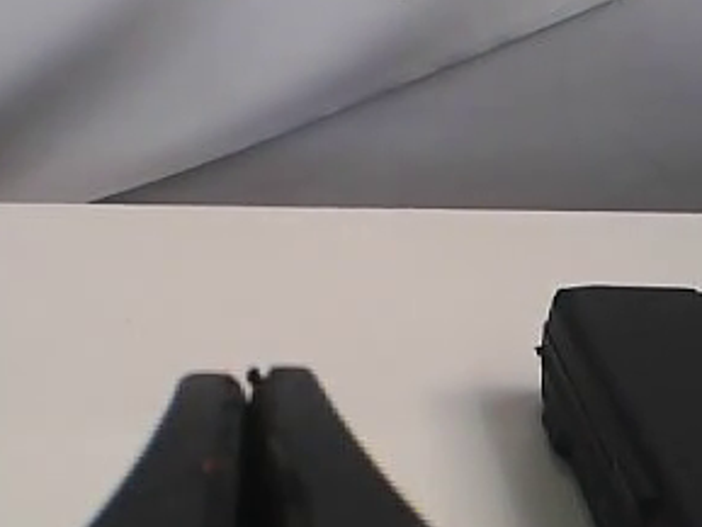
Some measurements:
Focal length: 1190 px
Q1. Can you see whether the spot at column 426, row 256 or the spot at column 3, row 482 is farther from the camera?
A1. spot at column 426, row 256

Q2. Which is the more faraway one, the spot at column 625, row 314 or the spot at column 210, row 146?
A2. spot at column 210, row 146

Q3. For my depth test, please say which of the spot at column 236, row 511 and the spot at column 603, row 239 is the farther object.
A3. spot at column 603, row 239

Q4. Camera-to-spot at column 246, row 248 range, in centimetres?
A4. 67.6

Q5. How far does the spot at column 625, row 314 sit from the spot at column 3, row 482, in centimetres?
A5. 26.3

